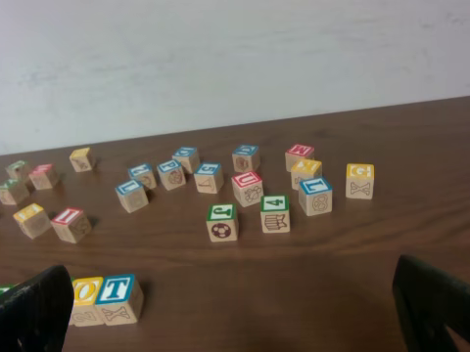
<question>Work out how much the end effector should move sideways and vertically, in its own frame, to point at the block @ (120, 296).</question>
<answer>9 centimetres left; 13 centimetres down</answer>
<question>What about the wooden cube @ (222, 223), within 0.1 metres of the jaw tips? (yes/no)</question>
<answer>No</answer>
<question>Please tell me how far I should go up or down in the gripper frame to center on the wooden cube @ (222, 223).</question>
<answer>12 centimetres down</answer>
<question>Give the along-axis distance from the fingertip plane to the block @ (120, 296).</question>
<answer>13 centimetres</answer>
